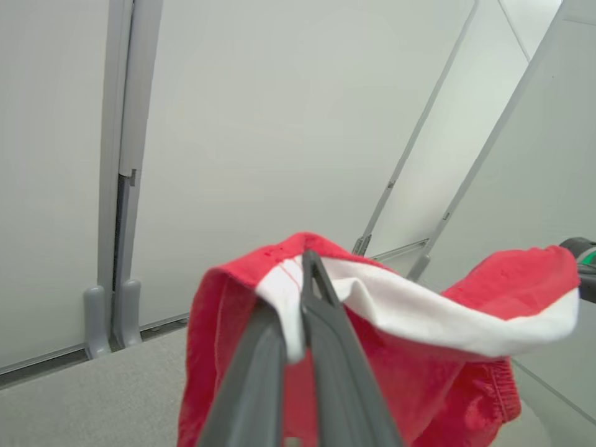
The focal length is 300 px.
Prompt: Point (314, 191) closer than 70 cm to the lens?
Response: nope

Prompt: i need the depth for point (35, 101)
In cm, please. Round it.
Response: 41 cm

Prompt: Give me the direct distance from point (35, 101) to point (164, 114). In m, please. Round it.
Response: 0.18 m

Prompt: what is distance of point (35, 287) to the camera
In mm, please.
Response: 517 mm

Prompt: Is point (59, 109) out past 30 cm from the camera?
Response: yep

